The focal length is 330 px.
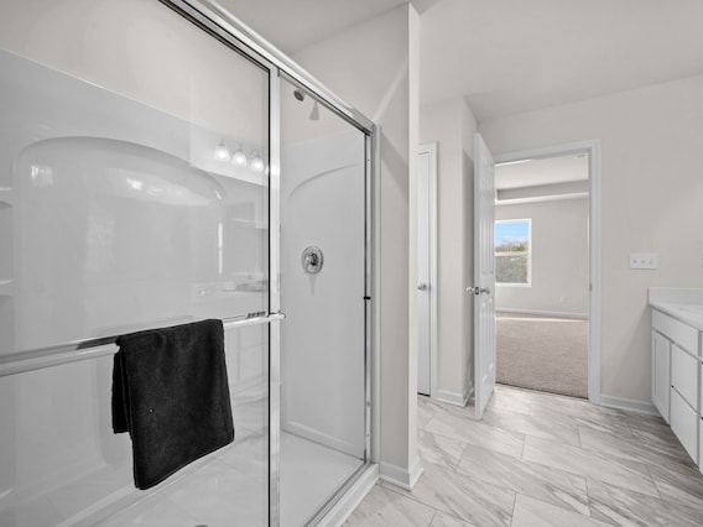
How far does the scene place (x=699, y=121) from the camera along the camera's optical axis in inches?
90.1

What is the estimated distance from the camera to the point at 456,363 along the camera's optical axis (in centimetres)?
266

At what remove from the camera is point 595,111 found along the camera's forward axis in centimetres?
260

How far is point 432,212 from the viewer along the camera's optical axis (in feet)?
9.06

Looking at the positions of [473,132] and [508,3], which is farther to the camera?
[473,132]

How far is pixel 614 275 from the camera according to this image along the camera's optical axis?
2537mm

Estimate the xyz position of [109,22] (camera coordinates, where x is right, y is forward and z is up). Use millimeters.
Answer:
(-931, 1306, 929)

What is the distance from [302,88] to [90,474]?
5.87 ft

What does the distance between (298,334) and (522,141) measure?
2.59 metres

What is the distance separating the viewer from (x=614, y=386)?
253 centimetres

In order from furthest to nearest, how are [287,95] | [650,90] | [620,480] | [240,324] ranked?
1. [650,90]
2. [620,480]
3. [287,95]
4. [240,324]

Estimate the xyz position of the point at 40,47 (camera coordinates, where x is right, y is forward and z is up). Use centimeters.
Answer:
(-105, 115, 73)

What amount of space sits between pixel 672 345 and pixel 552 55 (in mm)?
2033

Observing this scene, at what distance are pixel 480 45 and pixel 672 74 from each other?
1.52 metres

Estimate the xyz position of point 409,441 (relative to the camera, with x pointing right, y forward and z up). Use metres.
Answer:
(0.30, 1.69, -0.92)

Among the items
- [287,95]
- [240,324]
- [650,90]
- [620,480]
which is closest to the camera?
[240,324]

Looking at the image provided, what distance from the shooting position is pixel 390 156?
1742mm

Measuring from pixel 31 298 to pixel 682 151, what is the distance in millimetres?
3843

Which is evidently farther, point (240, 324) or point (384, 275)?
point (384, 275)

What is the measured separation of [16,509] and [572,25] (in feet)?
11.1

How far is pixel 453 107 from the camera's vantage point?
2676 millimetres

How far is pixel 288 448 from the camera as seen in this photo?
184 cm

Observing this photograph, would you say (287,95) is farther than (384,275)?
No
